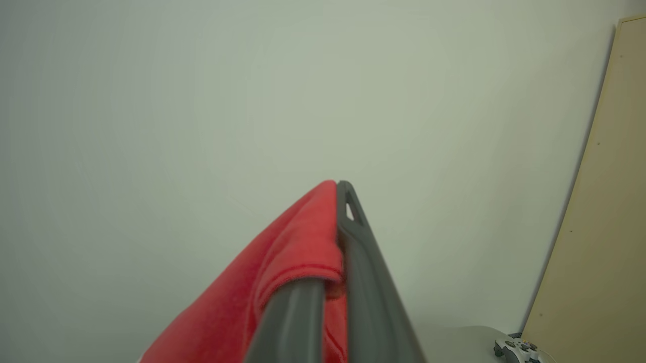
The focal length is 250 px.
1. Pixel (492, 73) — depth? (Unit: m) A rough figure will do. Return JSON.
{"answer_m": 0.60}
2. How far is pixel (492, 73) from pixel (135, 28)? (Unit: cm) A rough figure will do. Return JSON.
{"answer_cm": 83}
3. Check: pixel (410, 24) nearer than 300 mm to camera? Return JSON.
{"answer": false}
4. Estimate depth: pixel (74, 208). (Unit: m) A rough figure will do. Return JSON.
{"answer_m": 0.59}
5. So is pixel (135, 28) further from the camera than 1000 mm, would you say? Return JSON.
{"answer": false}
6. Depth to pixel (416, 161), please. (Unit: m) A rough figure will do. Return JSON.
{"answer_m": 0.64}
